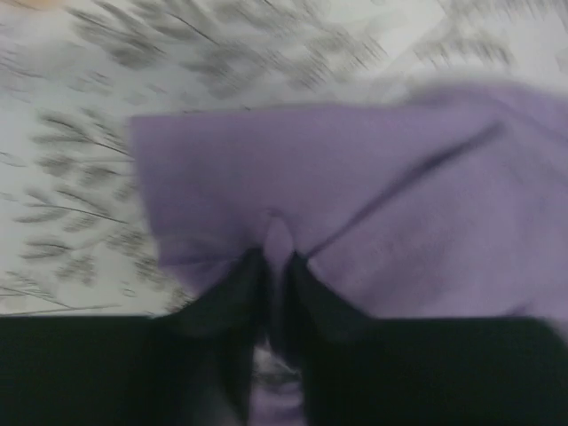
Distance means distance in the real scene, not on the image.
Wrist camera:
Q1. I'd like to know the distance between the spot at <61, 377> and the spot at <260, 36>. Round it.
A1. 12cm.

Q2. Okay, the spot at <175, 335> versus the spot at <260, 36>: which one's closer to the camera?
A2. The spot at <175, 335>.

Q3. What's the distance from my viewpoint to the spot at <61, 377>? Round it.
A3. 3cm.

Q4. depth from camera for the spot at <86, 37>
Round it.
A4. 13cm.

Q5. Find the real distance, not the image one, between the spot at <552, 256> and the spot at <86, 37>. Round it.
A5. 21cm.

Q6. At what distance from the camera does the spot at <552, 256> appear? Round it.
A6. 15cm.

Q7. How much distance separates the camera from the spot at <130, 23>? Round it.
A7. 12cm.

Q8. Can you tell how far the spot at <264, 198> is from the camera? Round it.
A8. 14cm.

